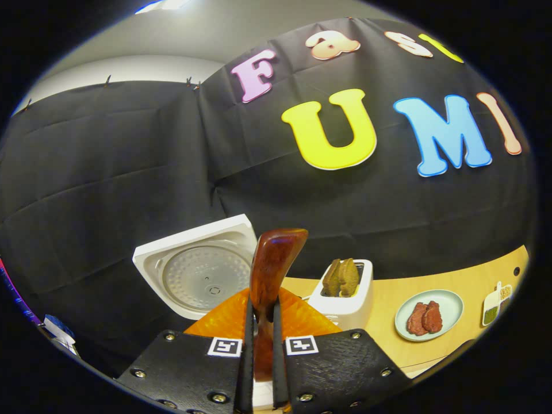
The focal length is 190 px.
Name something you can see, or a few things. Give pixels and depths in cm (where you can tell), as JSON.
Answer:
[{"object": "table", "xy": [467, 282]}, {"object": "wooden spoon", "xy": [271, 271], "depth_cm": 9.4}, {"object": "rice cooker", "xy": [202, 273], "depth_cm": 31.5}]

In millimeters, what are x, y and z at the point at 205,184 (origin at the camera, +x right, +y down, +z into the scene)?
(-409, -148, 1020)

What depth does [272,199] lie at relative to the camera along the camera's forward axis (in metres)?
0.802

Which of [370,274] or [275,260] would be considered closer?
[275,260]

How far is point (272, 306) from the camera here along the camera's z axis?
106 mm

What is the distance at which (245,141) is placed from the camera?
0.814m

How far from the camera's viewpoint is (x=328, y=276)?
0.392 meters

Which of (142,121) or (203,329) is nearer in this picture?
(203,329)

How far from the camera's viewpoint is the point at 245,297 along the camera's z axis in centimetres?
11.7

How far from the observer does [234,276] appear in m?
0.330

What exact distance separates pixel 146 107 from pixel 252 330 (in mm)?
1325

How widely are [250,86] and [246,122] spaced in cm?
23.6

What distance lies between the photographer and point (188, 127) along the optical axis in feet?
3.169

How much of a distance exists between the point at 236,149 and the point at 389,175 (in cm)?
68.9

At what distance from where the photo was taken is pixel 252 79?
0.716m

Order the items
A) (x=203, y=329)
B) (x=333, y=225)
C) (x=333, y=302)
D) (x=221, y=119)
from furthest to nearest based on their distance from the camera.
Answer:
(x=221, y=119), (x=333, y=225), (x=333, y=302), (x=203, y=329)

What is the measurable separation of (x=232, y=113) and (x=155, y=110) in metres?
0.554

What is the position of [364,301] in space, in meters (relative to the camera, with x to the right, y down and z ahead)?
(0.185, 0.216, 0.301)
